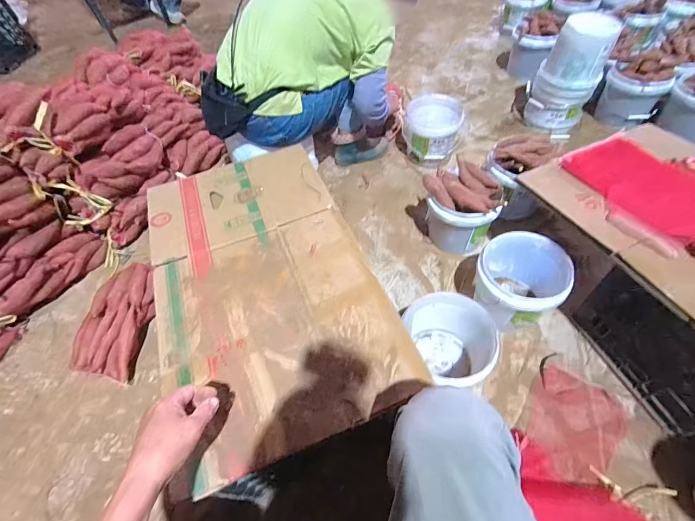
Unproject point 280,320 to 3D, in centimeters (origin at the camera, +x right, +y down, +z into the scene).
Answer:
(-12.8, 11.6, 67.4)

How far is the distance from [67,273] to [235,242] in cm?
77.1

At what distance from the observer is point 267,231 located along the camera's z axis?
0.822 meters

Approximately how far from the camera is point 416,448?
34.2 centimetres

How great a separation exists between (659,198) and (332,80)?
91.0 centimetres

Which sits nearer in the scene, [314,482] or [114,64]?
[314,482]

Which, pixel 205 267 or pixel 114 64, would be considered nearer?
pixel 205 267

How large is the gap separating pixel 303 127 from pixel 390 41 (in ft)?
1.172

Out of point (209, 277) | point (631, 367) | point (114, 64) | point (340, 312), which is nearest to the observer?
point (340, 312)

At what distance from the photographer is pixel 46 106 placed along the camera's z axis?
3.484ft

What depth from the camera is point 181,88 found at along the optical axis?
1.528 meters

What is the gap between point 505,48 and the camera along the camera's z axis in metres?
2.055

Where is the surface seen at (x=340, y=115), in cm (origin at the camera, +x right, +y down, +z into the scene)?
(-2.5, -53.3, 128.0)

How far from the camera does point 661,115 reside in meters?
1.381

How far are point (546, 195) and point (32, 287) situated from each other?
1508 millimetres

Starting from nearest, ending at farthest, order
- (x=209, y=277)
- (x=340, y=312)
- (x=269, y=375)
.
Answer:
(x=269, y=375) < (x=340, y=312) < (x=209, y=277)

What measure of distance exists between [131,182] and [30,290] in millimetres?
462

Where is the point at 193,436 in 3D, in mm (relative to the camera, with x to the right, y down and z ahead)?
(-182, 207, 412)

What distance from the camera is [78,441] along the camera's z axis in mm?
884

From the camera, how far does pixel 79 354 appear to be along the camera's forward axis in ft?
3.139

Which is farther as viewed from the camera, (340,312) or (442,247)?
(442,247)

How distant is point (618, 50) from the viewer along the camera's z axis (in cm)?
142.8

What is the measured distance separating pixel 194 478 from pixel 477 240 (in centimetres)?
94.9
